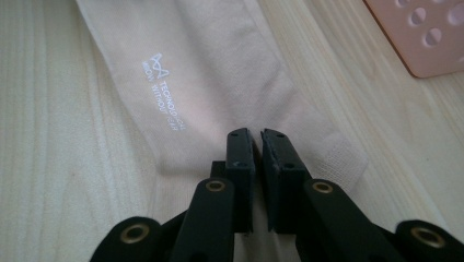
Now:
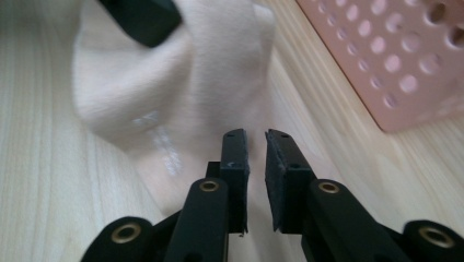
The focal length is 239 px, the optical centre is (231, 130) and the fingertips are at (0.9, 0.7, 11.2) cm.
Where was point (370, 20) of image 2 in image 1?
out of view
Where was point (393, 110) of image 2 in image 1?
[431, 51]
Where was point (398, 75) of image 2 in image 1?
[447, 7]
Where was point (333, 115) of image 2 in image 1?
[360, 58]
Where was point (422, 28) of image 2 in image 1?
out of view
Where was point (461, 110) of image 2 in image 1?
out of view
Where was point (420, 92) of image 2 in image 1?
out of view
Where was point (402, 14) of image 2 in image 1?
out of view
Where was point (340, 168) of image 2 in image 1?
[368, 113]
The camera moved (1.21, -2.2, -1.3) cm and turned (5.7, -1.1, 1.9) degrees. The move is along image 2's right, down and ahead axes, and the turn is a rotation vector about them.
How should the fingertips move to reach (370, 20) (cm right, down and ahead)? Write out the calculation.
In image 1: out of view, so can't triangulate
Depth by eye ≈ 14.1 cm
Right of the camera = (x - centre x) · depth / focal length = (370 - 231) · 14.1 / 239 = 8.2 cm
Down from the camera = (y - centre y) · depth / focal length = (20 - 130) · 14.1 / 239 = -6.5 cm
Offset = (right, down, depth) - fingertips = (8.2, -6.5, 14.1) - (0.9, 0.7, 11.2) = (7.3, -7.2, 2.9) cm
Between the fingers? no
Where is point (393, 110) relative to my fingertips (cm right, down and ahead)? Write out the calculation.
In image 1: (431, 51)
Lens distortion: small
Corrected for the turn = (431, 51) rotated by (-5.7, 1.1, -1.9) degrees = (431, 69)
Parallax in y = 69 - 110 = -41 px
Pixels from centre = 69 - 130 = -61 px
Depth = (focal length · move down - pixels from centre · move ahead) / parallax = (239 · (-2.2) - (-61) · (-1.3)) / (-41) = (-525.8 - 79.3) / (-41) = -605.1 / (-41) = 14.8 cm
Right of the camera = (x - centre x) · depth / focal length = (393 - 231) · 14.8 / 239 = 10.0 cm
Down from the camera = (y - centre y) · depth / focal length = (110 - 130) · 14.8 / 239 = -1.2 cm
Offset = (right, down, depth) - fingertips = (10.0, -1.2, 14.8) - (0.9, 0.7, 11.2) = (9.1, -1.9, 3.6) cm
Between the fingers? no
